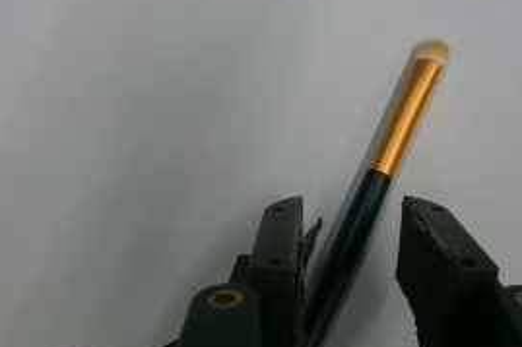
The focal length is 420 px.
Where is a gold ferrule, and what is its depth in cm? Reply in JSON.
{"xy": [424, 72], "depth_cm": 12.0}
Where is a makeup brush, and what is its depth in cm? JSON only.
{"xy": [328, 287], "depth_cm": 11.5}
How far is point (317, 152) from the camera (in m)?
0.120
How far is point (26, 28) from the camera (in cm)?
12.2
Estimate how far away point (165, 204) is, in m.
0.118
